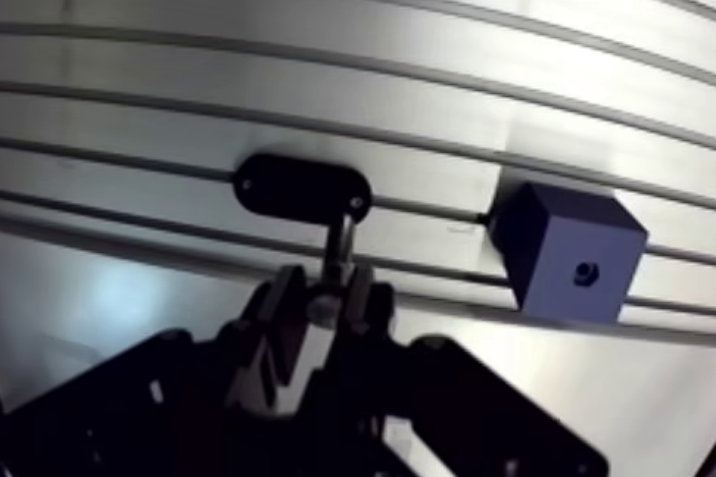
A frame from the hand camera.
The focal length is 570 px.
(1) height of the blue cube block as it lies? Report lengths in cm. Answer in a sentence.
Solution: It stands 6.8cm high.
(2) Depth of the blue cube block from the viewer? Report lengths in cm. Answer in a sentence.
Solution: The camera is 36.7cm from the blue cube block.
